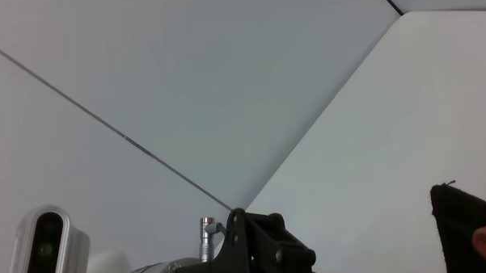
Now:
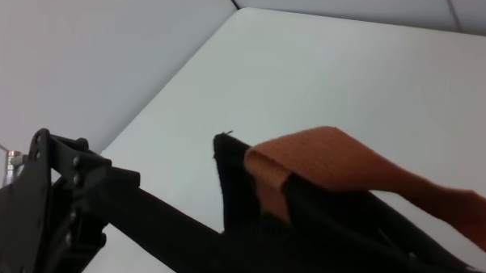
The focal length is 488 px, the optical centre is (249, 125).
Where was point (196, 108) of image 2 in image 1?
[367, 127]
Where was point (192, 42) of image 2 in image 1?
[355, 56]
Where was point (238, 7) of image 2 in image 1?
[400, 13]
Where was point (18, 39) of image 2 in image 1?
[192, 75]
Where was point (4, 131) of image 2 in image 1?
[185, 161]
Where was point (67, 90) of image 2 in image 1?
[237, 119]
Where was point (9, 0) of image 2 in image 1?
[182, 40]
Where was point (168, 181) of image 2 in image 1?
[345, 208]
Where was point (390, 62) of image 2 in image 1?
out of view
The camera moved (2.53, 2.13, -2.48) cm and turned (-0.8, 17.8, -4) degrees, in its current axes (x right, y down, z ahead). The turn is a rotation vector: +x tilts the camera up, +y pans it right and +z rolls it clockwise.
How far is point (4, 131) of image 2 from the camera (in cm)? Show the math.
In image 1: (185, 161)
Lens distortion: small
Corrected for the turn = (185, 161) rotated by (0.8, -17.8, 4) degrees = (16, 147)
Disparity in y = 147 − 131 = 16 px
Pixels from centre = 147 − 125 = 22 px
Depth = (focal length × move down − pixels from centre × move ahead) / disparity = (488 × 2.13 − 22 × (-2.48)) / 16 = (1039.44 − (-54.56)) / 16 = 1094 / 16 = 68.4 cm
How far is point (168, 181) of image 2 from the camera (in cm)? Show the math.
In image 1: (345, 208)
Lens distortion: small
Corrected for the turn = (345, 208) rotated by (0.8, -17.8, 4) degrees = (186, 201)
Disparity in y = 201 − 181 = 20 px
Pixels from centre = 201 − 125 = 76 px
Depth = (focal length × move down − pixels from centre × move ahead) / disparity = (488 × 2.13 − 76 × (-2.48)) / 20 = (1039.44 − (-188.48)) / 20 = 1227.92 / 20 = 61.4 cm
